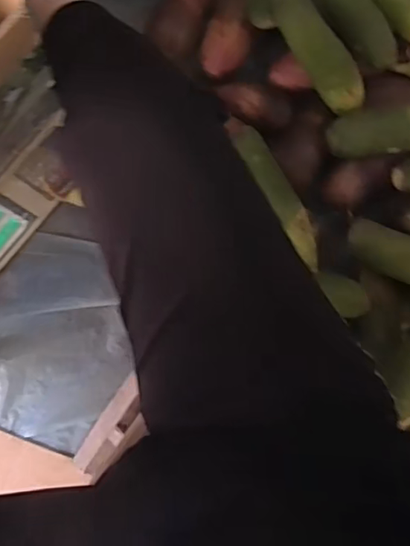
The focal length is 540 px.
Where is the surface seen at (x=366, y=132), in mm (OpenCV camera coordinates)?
(202, -179, 660)

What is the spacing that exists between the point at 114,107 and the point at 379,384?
318 mm

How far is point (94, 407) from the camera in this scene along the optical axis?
0.77 meters

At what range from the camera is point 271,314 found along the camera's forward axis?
1.507 ft

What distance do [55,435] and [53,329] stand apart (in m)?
0.14

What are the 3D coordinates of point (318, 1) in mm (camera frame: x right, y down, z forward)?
(138, -329, 610)

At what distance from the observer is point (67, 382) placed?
2.468 feet

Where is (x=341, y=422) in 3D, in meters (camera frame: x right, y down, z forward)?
(0.108, 0.114, 0.457)

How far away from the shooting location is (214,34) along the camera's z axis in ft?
2.13

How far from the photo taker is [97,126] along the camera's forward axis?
0.37 metres

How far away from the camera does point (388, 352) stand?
69.9 cm

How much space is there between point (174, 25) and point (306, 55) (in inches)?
6.62

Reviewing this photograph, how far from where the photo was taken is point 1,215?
2.105ft

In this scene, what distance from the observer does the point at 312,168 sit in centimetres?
69.8

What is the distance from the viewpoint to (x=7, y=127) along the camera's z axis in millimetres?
551
